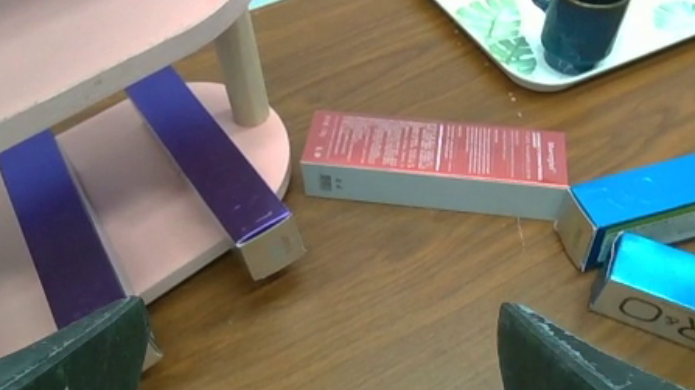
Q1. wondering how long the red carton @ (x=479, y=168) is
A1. 19 centimeters

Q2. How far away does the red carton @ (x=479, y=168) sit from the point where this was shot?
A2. 44 centimeters

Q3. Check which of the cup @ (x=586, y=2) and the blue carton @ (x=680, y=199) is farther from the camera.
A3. the cup

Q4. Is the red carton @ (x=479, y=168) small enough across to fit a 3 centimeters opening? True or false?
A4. false

